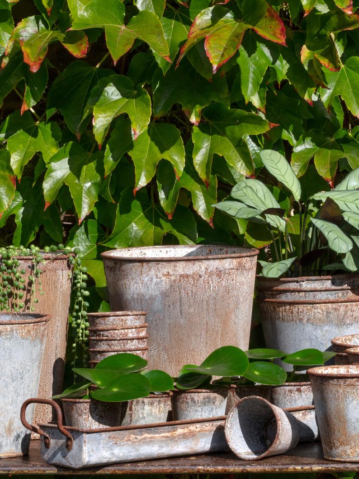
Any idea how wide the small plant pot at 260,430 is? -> Roughly 0.08 metres
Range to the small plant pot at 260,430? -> Roughly 1.28 metres
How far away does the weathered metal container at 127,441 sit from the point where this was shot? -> Roughly 1.23 metres
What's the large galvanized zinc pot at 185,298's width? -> Roughly 0.22 metres
